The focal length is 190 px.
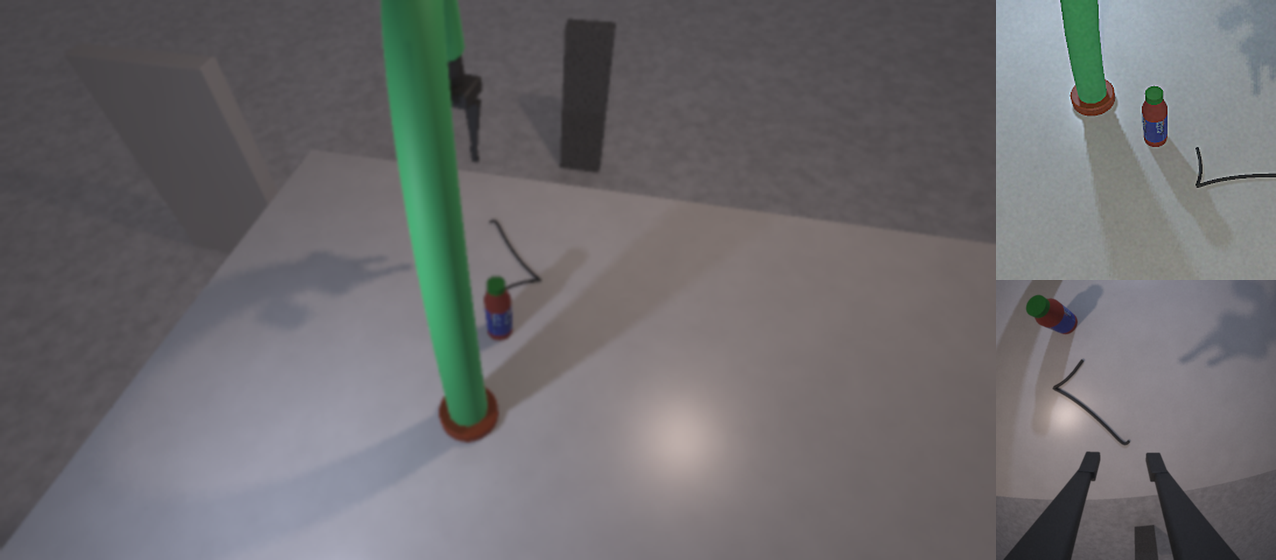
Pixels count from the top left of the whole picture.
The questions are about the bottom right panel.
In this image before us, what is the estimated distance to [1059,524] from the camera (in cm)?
6.6

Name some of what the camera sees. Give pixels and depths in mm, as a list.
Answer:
- bottle (1051, 314): 211 mm

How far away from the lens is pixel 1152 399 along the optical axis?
352 millimetres

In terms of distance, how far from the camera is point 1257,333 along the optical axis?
1.035 ft

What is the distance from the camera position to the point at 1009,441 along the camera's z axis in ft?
1.216

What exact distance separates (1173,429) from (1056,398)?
241 millimetres

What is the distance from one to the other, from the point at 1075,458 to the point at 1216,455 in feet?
1.022

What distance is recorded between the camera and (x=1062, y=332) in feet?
0.960

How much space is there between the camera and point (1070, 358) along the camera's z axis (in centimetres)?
32.5

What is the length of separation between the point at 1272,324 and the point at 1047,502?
1750 millimetres

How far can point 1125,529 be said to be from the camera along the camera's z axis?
146.0 cm

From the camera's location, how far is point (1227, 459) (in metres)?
0.395

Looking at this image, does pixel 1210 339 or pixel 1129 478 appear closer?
pixel 1210 339

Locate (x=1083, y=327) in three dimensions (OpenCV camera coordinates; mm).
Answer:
(-95, -171, 310)

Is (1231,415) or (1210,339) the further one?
(1231,415)

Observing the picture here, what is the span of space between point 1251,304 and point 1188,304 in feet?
0.489

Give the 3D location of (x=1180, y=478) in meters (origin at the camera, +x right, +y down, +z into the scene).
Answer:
(0.102, 0.134, 0.405)
